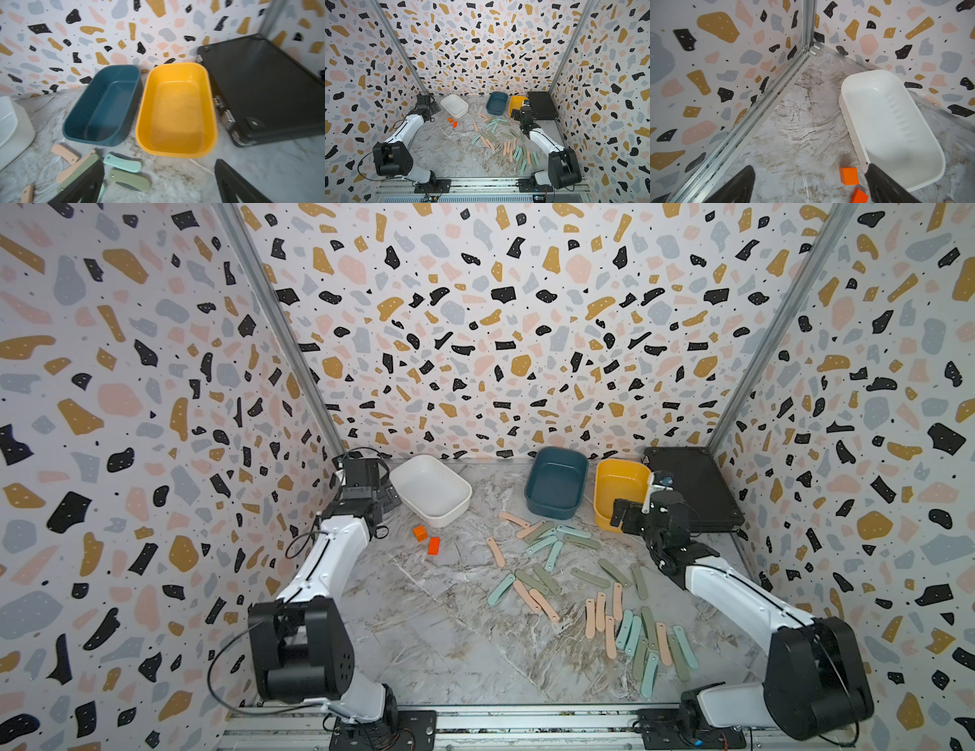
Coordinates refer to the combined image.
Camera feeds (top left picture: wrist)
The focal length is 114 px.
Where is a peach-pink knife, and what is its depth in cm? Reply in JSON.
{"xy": [65, 153], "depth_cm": 30.1}
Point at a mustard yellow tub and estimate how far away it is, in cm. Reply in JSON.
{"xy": [175, 112], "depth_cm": 31.8}
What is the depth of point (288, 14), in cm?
31.7
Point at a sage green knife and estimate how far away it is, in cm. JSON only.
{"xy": [129, 179], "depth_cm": 24.3}
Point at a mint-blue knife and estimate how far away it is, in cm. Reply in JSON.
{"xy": [122, 165], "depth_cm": 26.1}
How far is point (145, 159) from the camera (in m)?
0.27
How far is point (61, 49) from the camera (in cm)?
37.9
